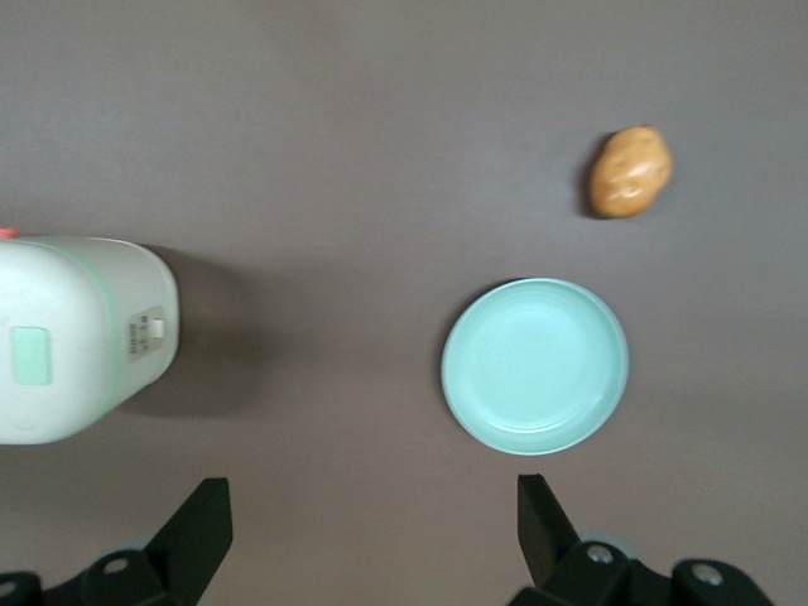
Prompt: If the image were mistakenly rotated a full 360 degrees, which side of centre would the green button near (x=29, y=341) land on, left or right?
A: left
B: right
Response: A: left

Prompt: Sweeping your eyes across from the right edge, would the green button near (x=29, y=341) be seen after or before the midpoint?
A: before
B: after
Response: B: after

